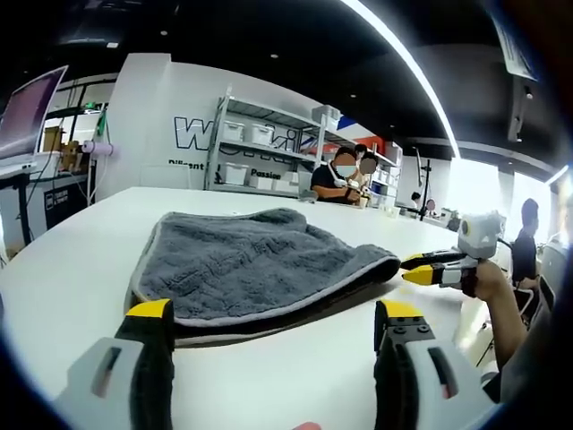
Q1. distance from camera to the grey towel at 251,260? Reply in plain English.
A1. 26.0 centimetres or so.

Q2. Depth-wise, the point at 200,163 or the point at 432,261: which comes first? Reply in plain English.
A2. Closer: the point at 432,261

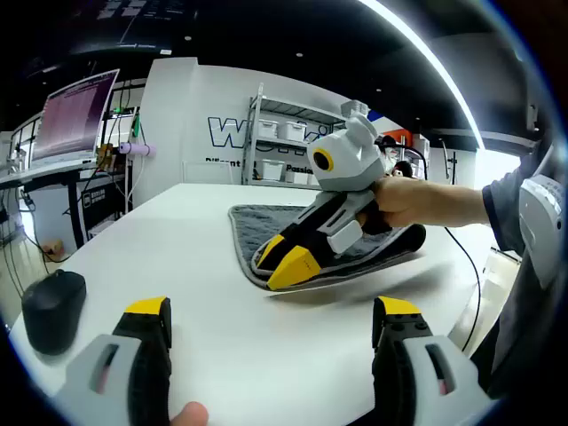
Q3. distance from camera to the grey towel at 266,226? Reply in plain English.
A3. 35.6 centimetres or so.

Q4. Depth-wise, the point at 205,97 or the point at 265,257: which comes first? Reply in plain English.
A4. Closer: the point at 265,257

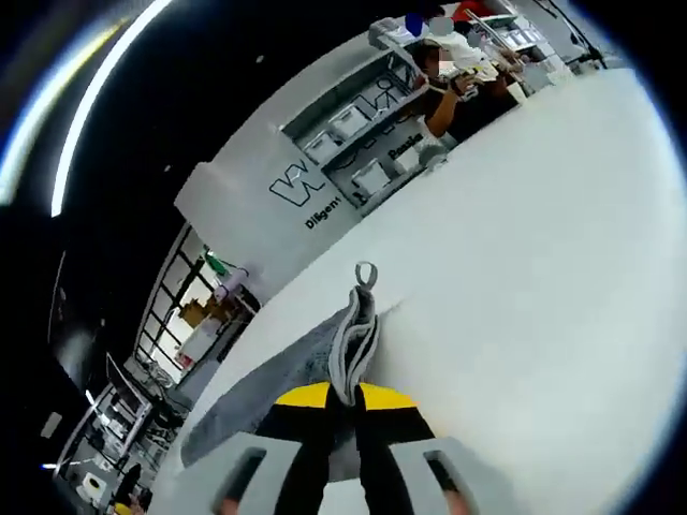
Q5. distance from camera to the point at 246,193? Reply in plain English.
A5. 256.4 centimetres or so.

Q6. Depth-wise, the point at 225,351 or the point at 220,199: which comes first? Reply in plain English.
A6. Closer: the point at 225,351

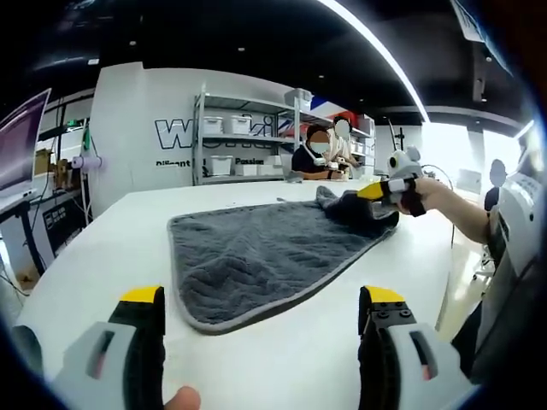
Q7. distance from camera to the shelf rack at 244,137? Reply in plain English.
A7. 243.1 centimetres or so.

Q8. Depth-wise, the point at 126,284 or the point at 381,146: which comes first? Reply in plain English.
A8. Closer: the point at 126,284

